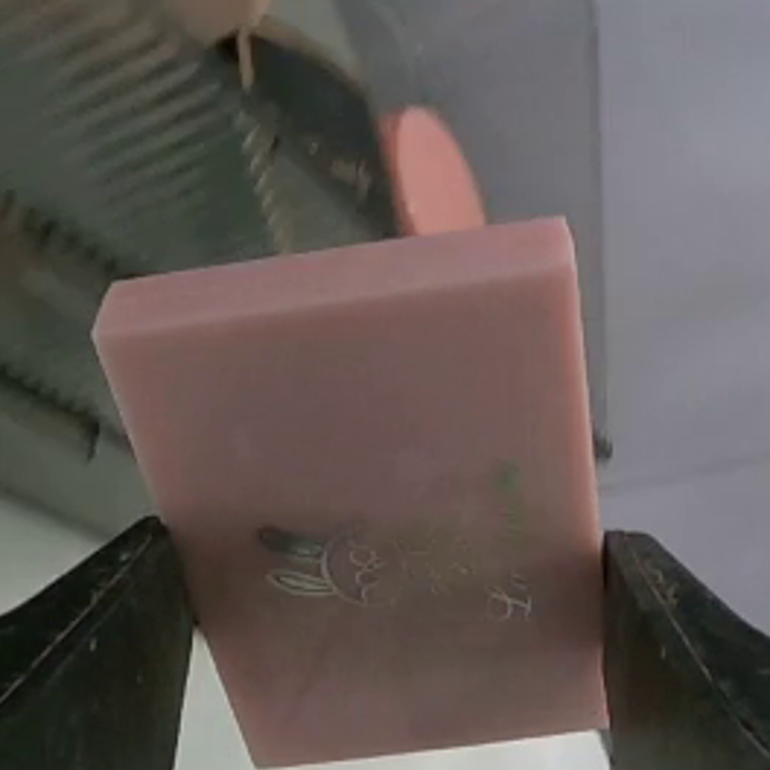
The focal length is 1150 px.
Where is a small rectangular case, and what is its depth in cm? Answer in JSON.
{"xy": [374, 514], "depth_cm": 13.4}
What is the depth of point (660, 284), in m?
0.669
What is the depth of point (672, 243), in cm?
66.0
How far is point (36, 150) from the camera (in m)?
0.183
